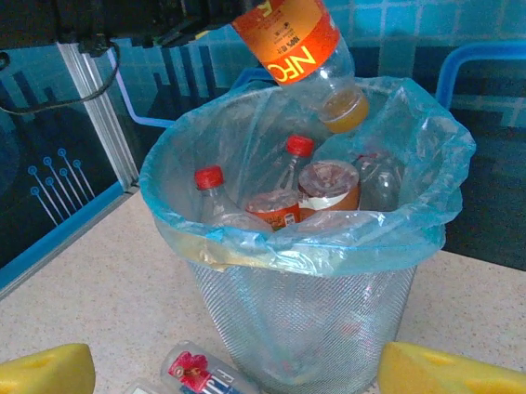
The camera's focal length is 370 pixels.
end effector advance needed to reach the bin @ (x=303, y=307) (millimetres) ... 154
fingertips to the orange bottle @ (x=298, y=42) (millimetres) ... right by 44, then up by 76, then forward by 205
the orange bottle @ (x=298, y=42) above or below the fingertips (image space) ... above
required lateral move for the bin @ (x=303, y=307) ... right
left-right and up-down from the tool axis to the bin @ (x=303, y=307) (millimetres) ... right by 54, then down by 105
